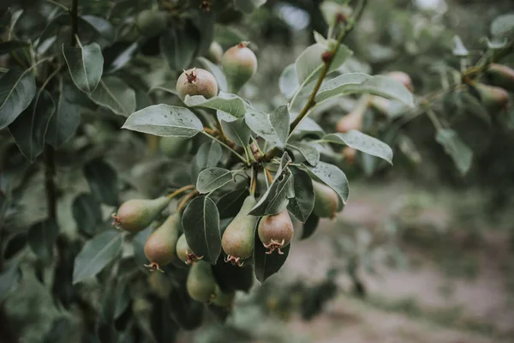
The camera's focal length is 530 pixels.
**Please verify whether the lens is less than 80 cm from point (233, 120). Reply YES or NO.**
YES

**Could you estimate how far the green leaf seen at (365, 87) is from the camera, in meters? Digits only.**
0.43

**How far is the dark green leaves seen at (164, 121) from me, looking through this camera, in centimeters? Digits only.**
42

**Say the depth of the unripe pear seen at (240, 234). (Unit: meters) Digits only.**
0.41

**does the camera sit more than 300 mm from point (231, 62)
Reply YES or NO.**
YES

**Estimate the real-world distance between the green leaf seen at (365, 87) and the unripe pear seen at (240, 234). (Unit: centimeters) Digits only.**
15

